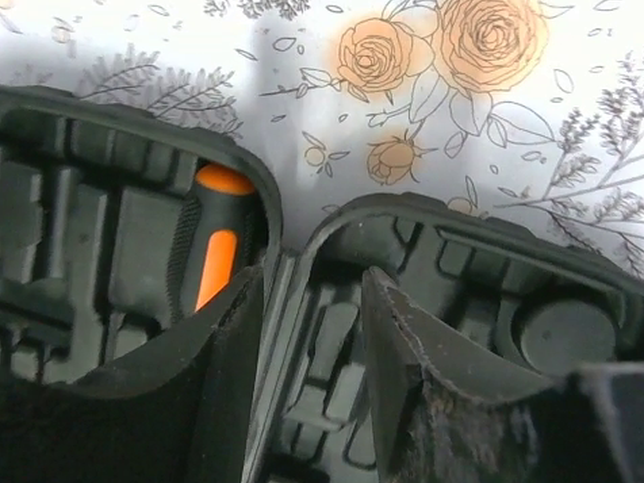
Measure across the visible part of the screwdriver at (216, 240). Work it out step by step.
Real size ≈ 2.2 cm
Endpoints: (190, 237), (251, 245)
Size in pixels = √((251 − 190)² + (245 − 237)²) = 62 px
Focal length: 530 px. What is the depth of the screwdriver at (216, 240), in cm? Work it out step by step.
Depth = focal length × real size ÷ size in pixels = 530 × 2.2 ÷ 62 = 18.8 cm
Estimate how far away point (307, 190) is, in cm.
21.4
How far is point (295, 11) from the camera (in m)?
0.191
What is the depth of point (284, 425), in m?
0.224
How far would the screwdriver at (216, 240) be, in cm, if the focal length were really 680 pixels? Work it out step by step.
Depth = focal length × real size ÷ size in pixels = 680 × 2.2 ÷ 62 = 24.1 cm
